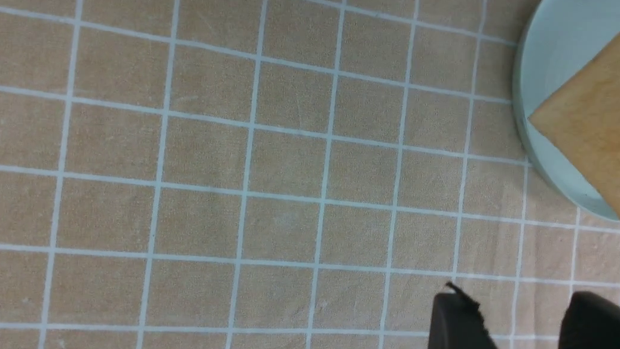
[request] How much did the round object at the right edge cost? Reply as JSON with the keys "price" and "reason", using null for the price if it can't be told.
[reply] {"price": null, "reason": "The photo doesn't show what it cost."}
[request] How far is the plate at (556,51) from where the picture was taken?
[reply] Roughly 383 mm
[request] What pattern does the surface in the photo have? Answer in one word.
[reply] Grid
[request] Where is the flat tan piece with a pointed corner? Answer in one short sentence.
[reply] It is on the light blue plate.
[request] Report the depth value at the spot at pixel (168,317).
[reply] Roughly 294 mm
